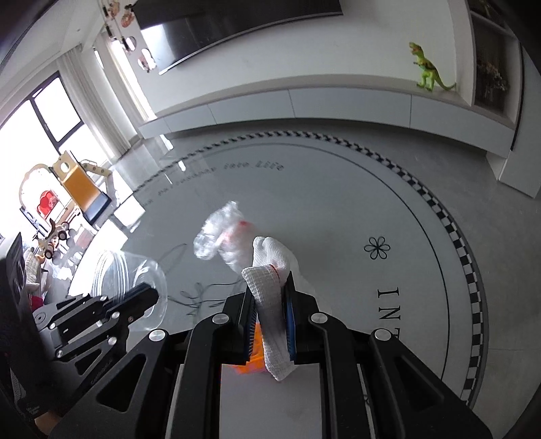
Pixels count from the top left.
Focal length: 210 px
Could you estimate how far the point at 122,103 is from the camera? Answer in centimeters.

Approximately 211.2 cm.

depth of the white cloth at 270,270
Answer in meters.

Estimated at 0.109 m.

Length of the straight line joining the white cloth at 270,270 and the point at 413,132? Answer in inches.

Around 46.0 in.

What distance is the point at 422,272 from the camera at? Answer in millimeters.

About 173 mm from the camera.

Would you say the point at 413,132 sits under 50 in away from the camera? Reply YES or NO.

YES

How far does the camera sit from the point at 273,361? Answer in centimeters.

It's roughly 10.3 cm from the lens.

